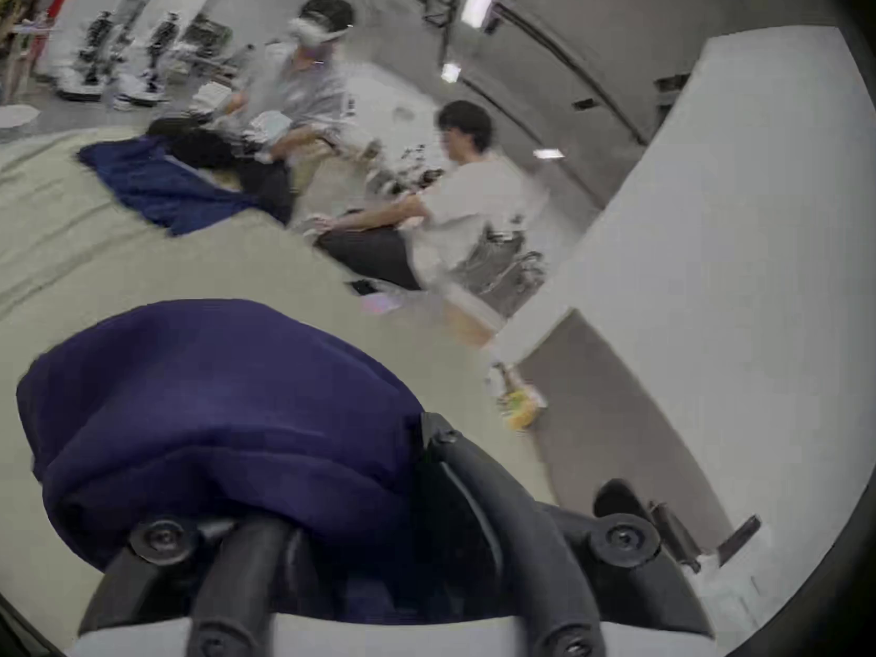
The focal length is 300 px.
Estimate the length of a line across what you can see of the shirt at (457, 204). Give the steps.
Actual size: about 27.6 cm
Opposite edges: (440, 178), (479, 238)
Apparent size = sqrt((479 - 440)^2 + (238 - 178)^2) = 72 px
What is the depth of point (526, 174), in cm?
793.6
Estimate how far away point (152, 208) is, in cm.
54.1
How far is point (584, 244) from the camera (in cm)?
134.1
